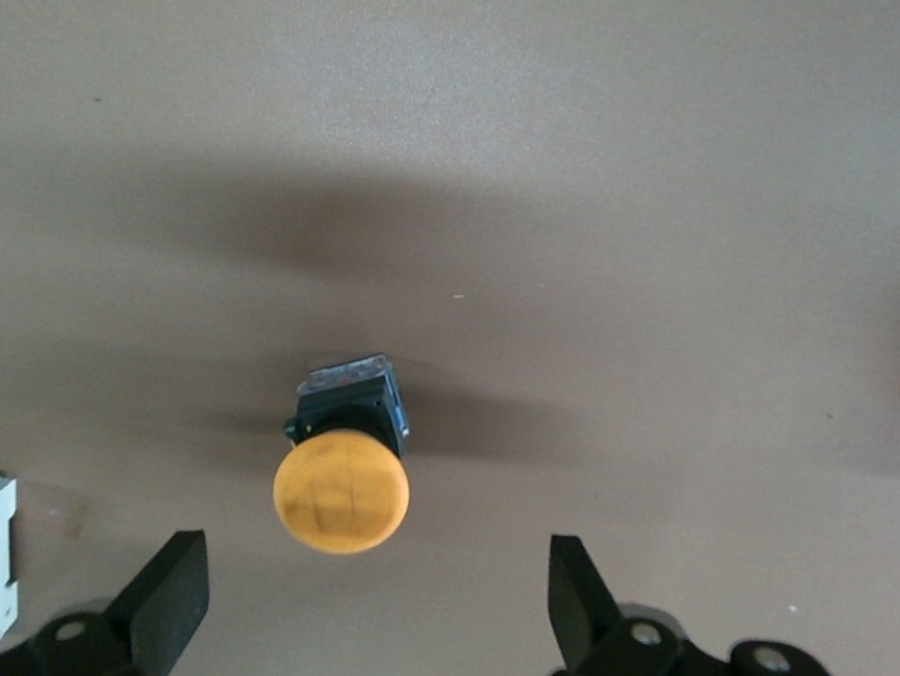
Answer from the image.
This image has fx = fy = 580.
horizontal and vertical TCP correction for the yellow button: Left by 1.1 cm, up by 1.8 cm
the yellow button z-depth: 16.5 cm
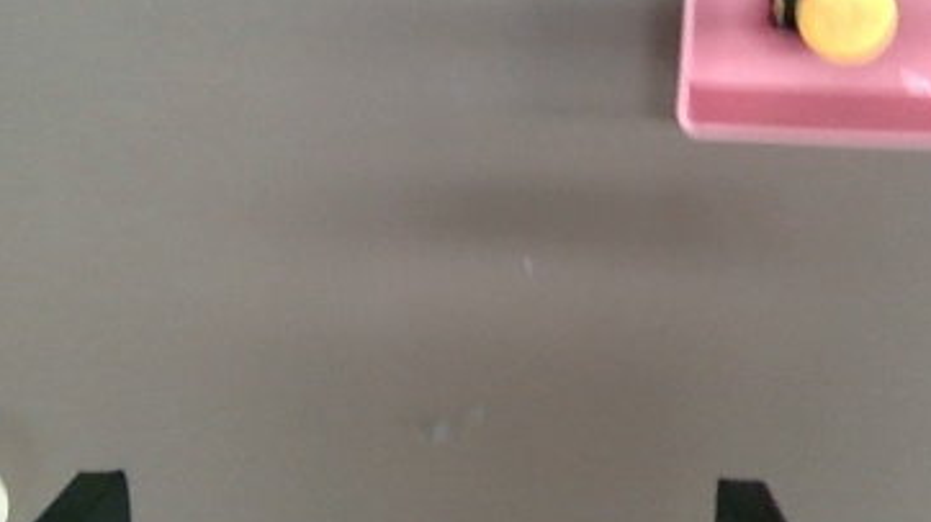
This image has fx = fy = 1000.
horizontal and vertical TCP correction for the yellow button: Right by 15.5 cm, up by 8.8 cm
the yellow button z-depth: 40.2 cm
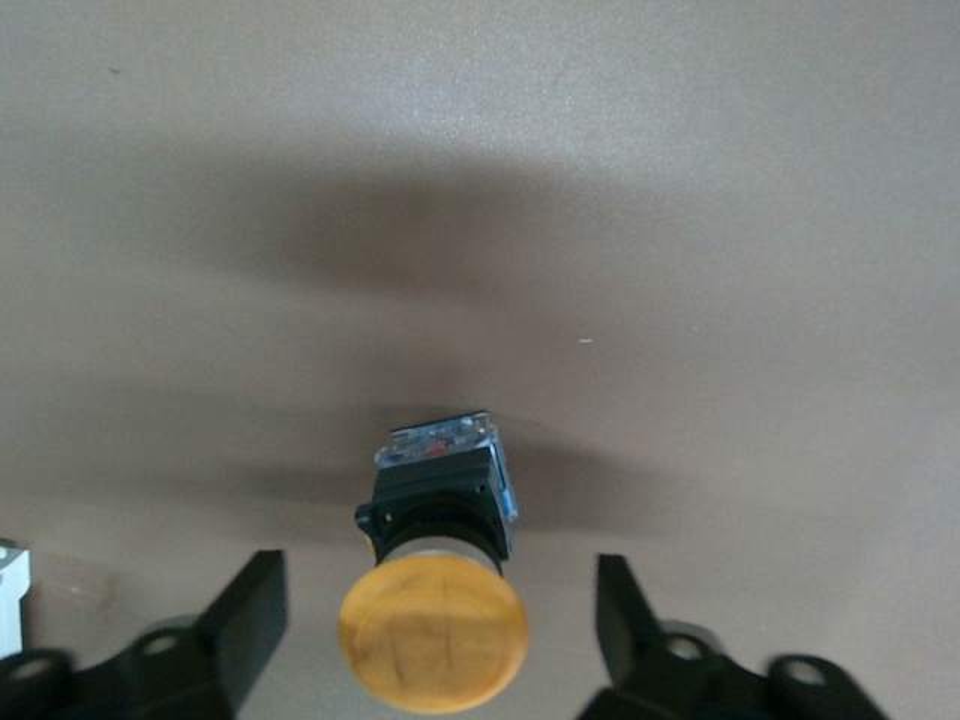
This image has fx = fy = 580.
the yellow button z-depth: 11.4 cm
